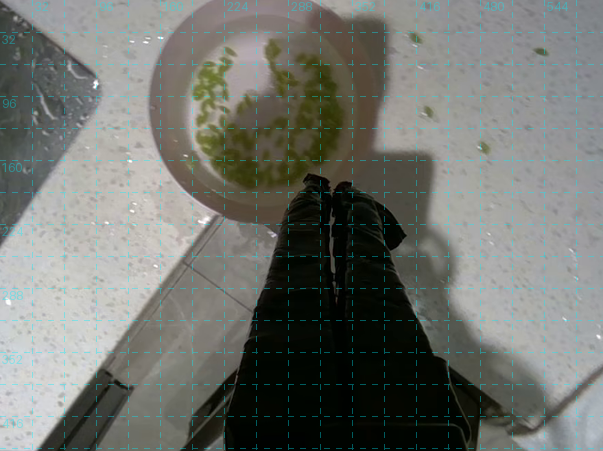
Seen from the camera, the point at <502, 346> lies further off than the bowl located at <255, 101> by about 43 mm.
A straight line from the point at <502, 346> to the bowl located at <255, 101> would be 243 mm long.
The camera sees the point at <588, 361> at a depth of 318 mm.
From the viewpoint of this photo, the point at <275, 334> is 82 mm away.
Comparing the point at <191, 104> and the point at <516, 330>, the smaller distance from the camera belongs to the point at <191, 104>.
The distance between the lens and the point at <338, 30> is 262 mm.
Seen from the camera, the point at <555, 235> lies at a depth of 311 mm.
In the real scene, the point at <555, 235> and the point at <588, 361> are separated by 96 mm, point to point.
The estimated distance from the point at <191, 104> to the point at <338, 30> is 100 mm.
